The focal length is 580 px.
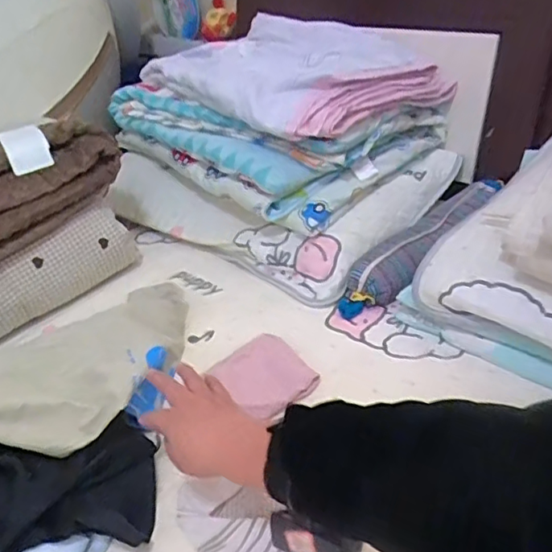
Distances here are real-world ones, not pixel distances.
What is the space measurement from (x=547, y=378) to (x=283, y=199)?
43.8 centimetres

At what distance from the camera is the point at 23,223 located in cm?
83.8

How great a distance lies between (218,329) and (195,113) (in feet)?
1.32

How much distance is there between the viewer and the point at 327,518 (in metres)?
0.39

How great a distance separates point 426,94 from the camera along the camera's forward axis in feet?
3.17

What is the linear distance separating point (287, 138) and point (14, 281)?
1.504ft

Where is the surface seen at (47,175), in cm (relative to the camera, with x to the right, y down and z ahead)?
(-34.3, -15.1, 86.6)

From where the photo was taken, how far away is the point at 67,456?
63.3 centimetres

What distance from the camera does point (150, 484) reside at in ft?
1.99

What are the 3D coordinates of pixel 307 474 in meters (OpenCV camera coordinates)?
(0.022, 0.139, 0.404)

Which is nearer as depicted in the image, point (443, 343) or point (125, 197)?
point (443, 343)

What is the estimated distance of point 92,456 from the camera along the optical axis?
623 mm

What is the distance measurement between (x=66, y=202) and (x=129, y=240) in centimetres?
13.7

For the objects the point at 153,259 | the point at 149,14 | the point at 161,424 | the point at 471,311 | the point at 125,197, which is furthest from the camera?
the point at 149,14

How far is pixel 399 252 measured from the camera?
0.83 m

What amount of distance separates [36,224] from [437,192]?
66.0cm

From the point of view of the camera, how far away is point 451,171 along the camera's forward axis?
1019mm

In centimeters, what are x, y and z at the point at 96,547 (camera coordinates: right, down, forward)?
(-17.6, 26.7, 56.6)

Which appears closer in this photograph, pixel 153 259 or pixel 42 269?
pixel 42 269

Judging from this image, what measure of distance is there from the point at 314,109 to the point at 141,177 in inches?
17.63

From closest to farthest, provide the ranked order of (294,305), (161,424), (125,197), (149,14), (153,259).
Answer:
(161,424) → (294,305) → (153,259) → (125,197) → (149,14)

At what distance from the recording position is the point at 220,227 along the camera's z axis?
1.00 meters

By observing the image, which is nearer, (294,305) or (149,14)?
(294,305)
